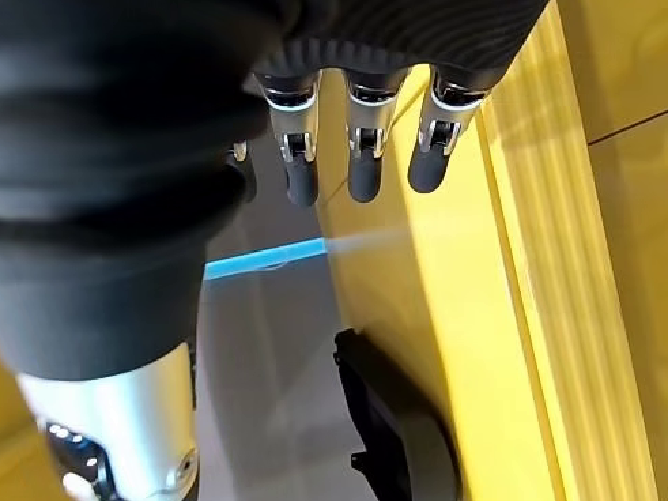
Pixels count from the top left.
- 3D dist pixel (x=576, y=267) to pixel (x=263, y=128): 12 cm
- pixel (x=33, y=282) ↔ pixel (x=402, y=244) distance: 27 cm
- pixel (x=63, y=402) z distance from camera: 7 cm
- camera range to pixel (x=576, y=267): 15 cm
